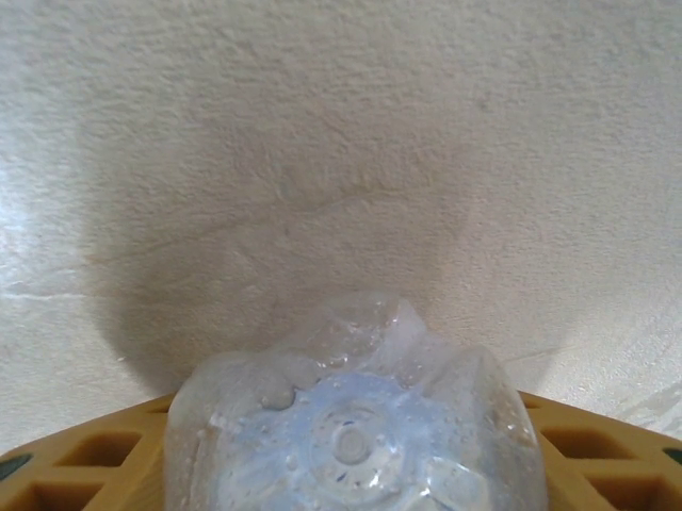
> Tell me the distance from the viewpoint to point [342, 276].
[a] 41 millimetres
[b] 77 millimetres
[b] 77 millimetres
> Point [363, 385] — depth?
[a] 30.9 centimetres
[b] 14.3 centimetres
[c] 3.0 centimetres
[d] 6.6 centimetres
[d] 6.6 centimetres
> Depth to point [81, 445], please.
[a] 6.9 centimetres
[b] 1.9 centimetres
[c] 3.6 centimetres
[a] 6.9 centimetres
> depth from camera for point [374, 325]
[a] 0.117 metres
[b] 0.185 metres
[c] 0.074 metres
[c] 0.074 metres
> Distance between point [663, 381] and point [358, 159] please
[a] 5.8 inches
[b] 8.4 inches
[a] 5.8 inches
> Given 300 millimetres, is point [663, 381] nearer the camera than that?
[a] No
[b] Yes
[b] Yes
